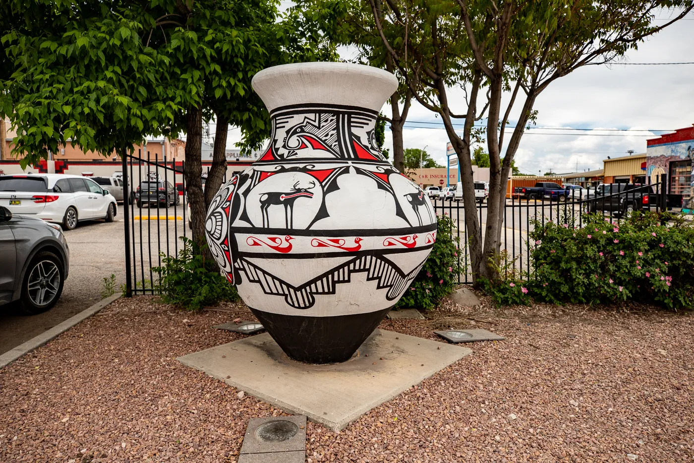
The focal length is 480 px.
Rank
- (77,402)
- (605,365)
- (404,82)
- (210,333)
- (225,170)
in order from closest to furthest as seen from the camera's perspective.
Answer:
(77,402)
(605,365)
(210,333)
(225,170)
(404,82)

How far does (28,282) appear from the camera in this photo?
521cm

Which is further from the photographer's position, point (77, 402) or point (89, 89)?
point (89, 89)

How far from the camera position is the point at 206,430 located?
9.04 ft

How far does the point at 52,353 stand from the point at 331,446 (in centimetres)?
289

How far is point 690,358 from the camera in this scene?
4.05m

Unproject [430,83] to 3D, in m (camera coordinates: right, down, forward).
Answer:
(1.17, -2.09, 6.75)

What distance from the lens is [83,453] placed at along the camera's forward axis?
257 centimetres

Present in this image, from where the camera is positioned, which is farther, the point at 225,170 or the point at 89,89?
the point at 225,170

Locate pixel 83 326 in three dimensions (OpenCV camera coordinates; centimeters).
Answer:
(-269, 97, 488)

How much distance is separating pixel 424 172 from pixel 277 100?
5384cm

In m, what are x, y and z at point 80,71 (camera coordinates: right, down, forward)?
(-2.20, -1.32, 3.96)

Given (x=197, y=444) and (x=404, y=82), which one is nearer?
(x=197, y=444)

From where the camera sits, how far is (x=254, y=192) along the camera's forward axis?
125 inches

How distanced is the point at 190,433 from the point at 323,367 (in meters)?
1.12

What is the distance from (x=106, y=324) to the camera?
4.96 metres

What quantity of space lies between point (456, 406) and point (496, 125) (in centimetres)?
367

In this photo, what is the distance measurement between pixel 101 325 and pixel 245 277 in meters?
2.57

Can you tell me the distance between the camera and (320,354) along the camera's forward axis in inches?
139

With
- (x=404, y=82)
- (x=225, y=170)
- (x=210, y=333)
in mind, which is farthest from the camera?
(x=404, y=82)

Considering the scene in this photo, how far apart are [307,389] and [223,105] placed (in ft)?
11.5

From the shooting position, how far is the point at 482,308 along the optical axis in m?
5.62

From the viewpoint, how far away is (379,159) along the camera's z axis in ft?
11.7
